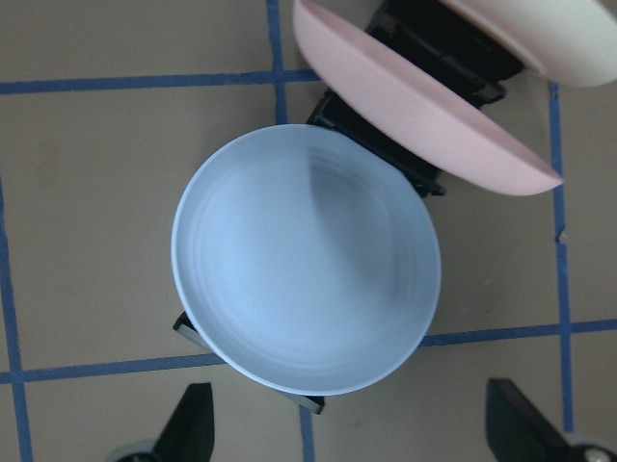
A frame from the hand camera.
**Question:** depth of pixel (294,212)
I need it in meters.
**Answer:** roughly 0.365m

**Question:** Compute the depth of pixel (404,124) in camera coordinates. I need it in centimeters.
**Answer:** roughly 21.8cm

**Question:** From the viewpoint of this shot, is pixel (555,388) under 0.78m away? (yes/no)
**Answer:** yes

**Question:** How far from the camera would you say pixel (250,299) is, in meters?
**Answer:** roughly 0.360m

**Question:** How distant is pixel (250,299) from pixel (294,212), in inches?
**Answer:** roughly 3.1in

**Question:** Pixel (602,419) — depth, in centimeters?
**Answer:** roughly 41.6cm

